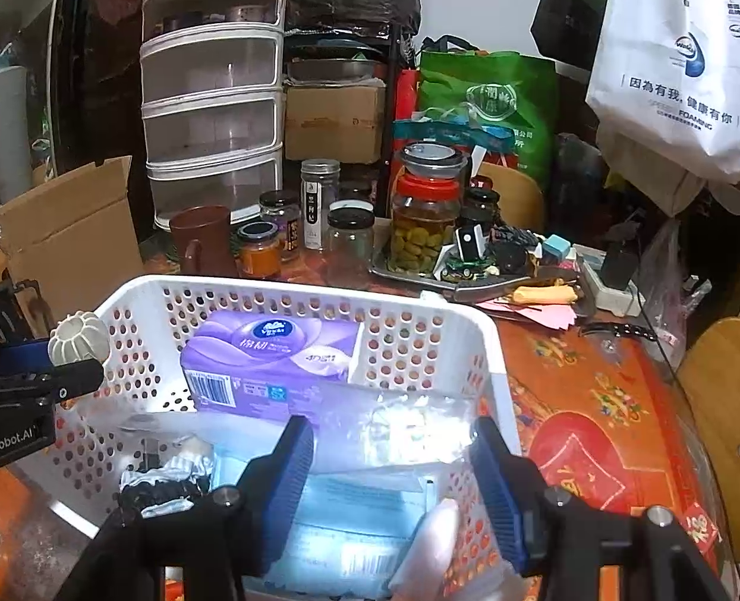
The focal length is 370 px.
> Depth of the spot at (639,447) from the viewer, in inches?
Depth: 11.0 inches.
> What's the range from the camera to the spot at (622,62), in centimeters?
It's roughly 37.0 centimeters from the lens.
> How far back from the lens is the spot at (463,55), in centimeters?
Its depth is about 77.2 centimeters.
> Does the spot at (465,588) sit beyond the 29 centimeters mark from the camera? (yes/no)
no
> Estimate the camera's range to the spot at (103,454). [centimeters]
Roughly 22.1 centimeters.
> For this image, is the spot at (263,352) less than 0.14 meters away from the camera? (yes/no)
no
